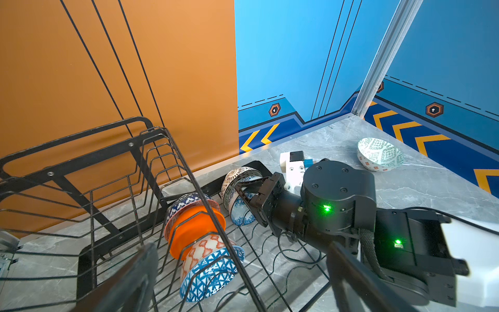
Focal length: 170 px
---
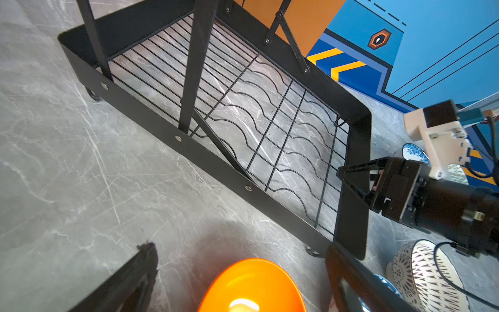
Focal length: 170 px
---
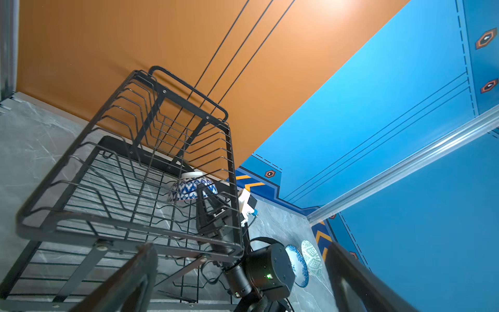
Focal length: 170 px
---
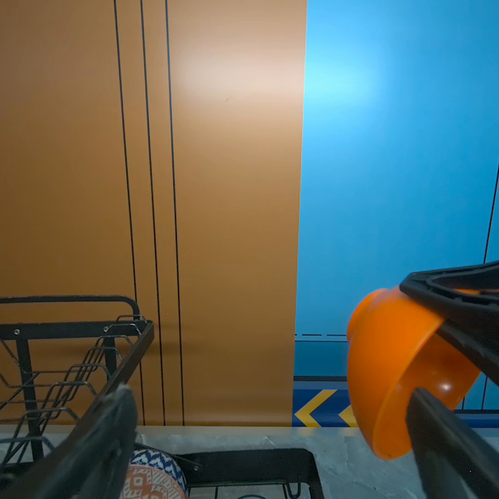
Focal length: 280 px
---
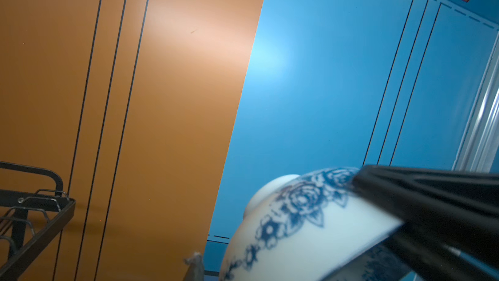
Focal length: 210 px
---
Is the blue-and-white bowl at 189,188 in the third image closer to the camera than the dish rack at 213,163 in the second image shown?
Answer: Nope
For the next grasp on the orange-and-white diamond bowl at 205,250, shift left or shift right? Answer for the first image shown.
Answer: Left
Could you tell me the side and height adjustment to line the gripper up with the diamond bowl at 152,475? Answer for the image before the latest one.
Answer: 5.0 in left / 9.9 in down
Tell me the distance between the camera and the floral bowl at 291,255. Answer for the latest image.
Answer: Roughly 2.5 in
